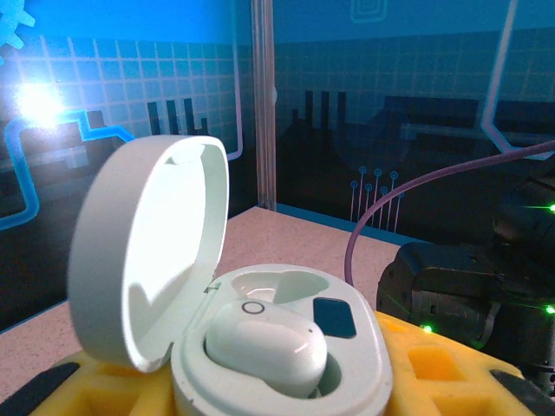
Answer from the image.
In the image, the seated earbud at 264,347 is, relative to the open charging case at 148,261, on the right.
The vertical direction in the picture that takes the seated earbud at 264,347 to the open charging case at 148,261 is up.
